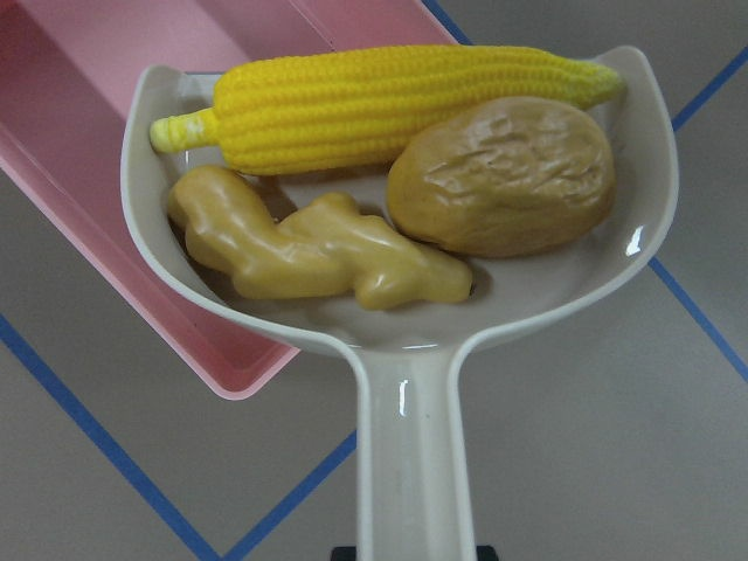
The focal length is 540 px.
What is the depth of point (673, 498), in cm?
42.5
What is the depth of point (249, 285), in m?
0.197
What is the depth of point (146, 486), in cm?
34.9
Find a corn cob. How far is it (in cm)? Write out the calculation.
Pixel: (346, 108)
Endpoints: (151, 130), (620, 78)
Size in pixels = √((620 − 151)² + (130 − 78)²) = 472 px
Actual size ≈ 18.9 cm
Distance from the camera = focal length × actual size / size in pixels = 540 × 18.9 / 472 = 21.6 cm
